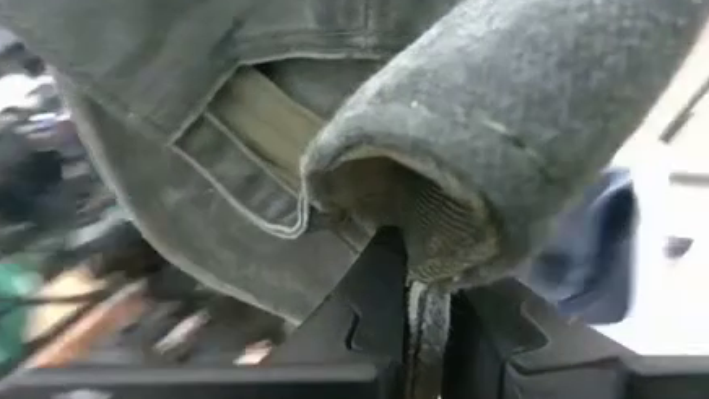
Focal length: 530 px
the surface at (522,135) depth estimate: 6.6 centimeters
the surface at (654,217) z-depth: 46.3 centimeters
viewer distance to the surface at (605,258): 49.0 centimeters
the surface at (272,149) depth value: 15.3 centimeters
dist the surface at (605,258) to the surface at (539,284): 6.6 centimeters
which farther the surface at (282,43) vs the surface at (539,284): the surface at (539,284)
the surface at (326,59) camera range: 14.9 centimeters
